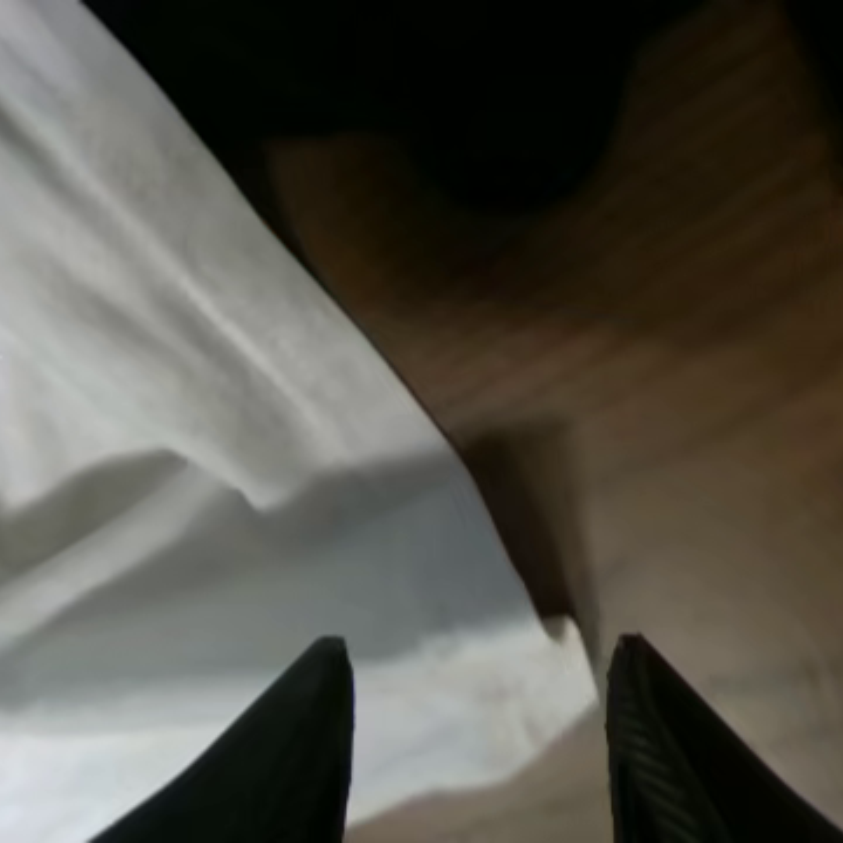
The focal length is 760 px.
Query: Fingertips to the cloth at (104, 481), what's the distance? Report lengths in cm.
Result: 10.8 cm
